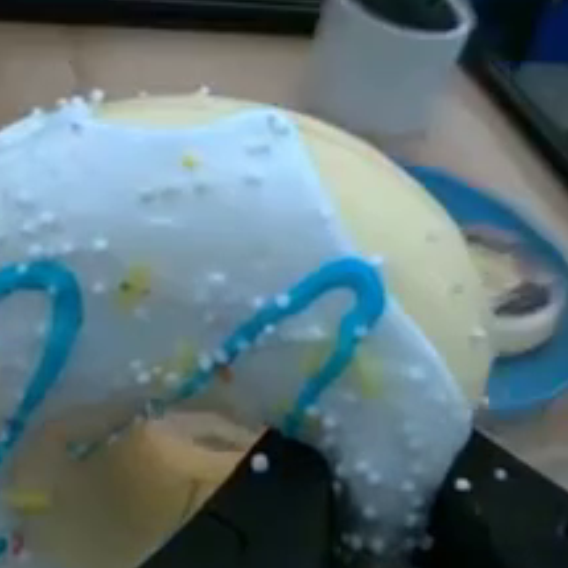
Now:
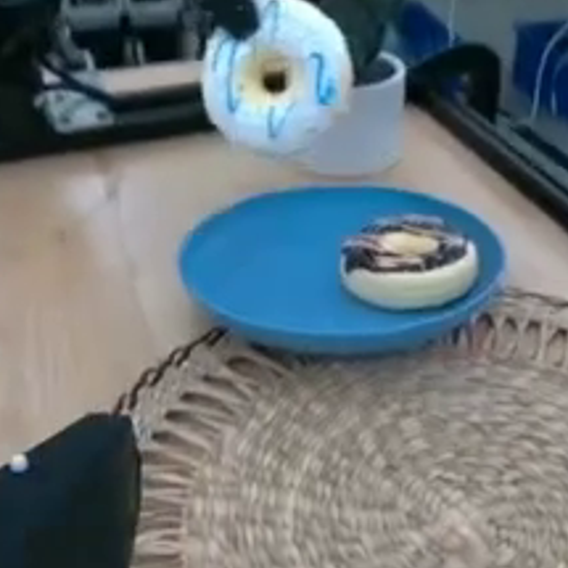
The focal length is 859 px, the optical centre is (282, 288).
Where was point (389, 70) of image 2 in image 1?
[454, 20]
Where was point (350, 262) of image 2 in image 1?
hidden
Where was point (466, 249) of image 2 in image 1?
[551, 291]
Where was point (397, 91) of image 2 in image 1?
[454, 47]
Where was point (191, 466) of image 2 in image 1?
hidden
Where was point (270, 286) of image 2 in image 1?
hidden
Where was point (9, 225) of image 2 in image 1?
out of view
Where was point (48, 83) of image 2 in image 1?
out of view
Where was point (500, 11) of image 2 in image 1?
out of view
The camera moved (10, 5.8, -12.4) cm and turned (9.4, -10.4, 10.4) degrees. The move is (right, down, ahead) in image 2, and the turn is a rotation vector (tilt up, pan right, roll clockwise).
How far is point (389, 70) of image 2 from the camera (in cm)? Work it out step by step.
Same point in image 1: (454, 20)
Lens distortion: small
Without the rotation = (454, 20) rotated by (-9.4, 10.4, -10.4) degrees = (573, 118)
Disparity in x = 573 - 389 = 184 px
Pixels from centre = 573 - 282 = 291 px
Depth = (focal length * move right - pixels from centre * move ahead) / disparity = (859 * 10 - 291 * (-12.4)) / 184 = (8590 - (-3608.4)) / 184 = 12198.4 / 184 = 66.3 cm
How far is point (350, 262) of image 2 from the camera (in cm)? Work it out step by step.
Same point in image 1: hidden, so can't triangulate
Estimated depth ≈ 51.0 cm
